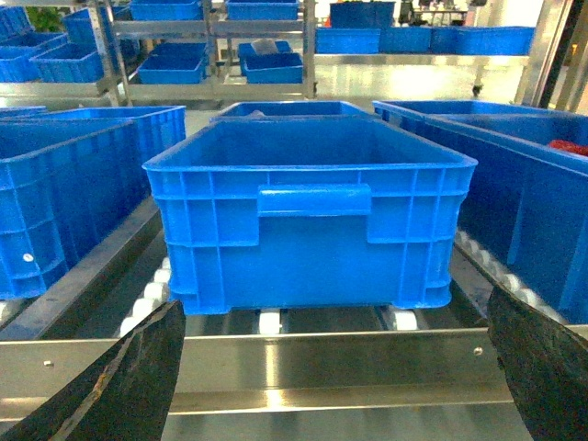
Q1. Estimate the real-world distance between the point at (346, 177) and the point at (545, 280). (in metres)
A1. 0.273 m

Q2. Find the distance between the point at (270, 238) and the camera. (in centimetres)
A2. 35.9 cm

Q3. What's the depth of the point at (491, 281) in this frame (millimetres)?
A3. 421 mm

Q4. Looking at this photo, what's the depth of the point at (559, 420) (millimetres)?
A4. 74 mm

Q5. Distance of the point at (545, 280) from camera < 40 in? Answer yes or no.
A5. yes

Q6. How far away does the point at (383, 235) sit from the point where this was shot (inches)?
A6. 14.3 in

